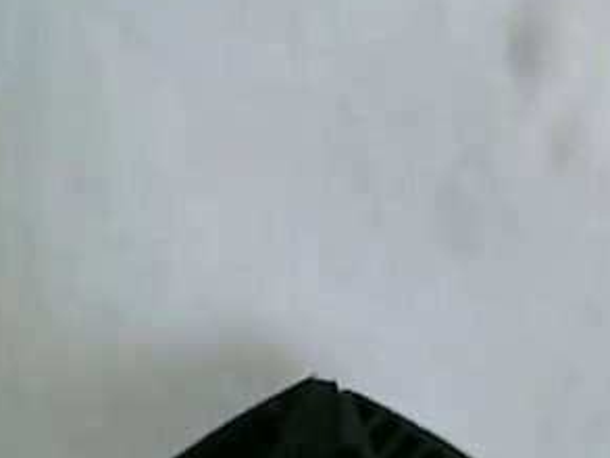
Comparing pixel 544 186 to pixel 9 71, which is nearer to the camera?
pixel 544 186

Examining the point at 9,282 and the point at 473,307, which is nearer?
the point at 473,307

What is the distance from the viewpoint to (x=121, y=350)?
0.154 m

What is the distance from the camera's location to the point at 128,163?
0.160 metres

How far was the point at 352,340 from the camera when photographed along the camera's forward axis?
14.5 centimetres

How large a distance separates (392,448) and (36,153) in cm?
8.3

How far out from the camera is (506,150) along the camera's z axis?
0.471ft

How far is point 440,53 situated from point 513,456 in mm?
64

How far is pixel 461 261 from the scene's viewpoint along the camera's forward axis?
142 mm

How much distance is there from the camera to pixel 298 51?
15.5cm

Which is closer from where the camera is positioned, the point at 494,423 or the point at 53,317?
the point at 494,423

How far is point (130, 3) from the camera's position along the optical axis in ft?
0.540

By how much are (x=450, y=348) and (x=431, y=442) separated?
0.078 ft

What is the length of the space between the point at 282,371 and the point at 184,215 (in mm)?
30

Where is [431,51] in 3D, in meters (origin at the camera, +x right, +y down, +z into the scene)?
(0.020, -0.028, 0.150)

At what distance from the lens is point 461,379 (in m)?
0.139

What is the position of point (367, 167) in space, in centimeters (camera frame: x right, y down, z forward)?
(1.0, -1.0, 14.9)

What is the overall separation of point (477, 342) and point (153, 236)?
56mm

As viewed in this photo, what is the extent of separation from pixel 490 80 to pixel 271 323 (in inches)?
2.02

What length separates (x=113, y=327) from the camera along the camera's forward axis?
155 mm

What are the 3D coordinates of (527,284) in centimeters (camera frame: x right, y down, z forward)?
(3.4, 0.8, 13.9)
